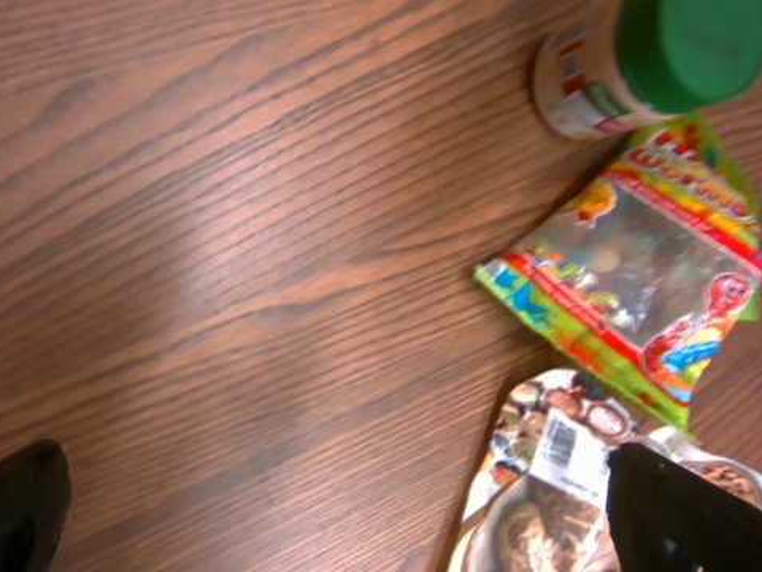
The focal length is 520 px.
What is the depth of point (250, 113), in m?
0.25
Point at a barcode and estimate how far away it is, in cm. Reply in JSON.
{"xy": [559, 450], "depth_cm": 27.7}
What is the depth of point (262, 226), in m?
0.25
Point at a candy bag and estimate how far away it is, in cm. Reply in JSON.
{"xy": [629, 280], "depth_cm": 26.2}
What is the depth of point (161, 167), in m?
0.24
